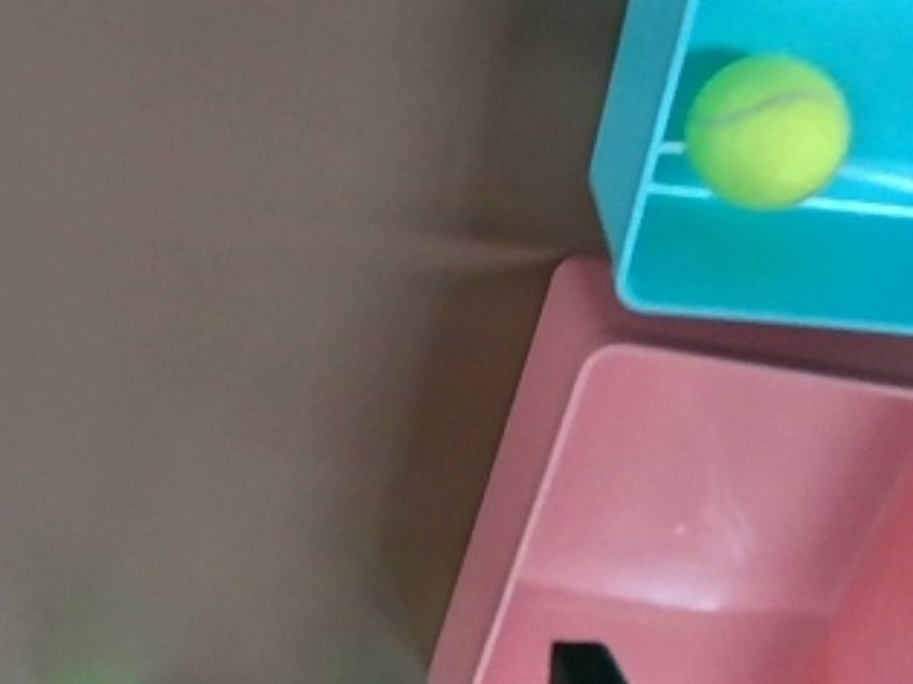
the tennis ball at 769,123 measured width: 6 centimetres
further back: the tennis ball at 769,123 or the pink bin at 801,526: the pink bin
point-to-point distance the pink bin at 801,526–the tennis ball at 769,123: 24 centimetres
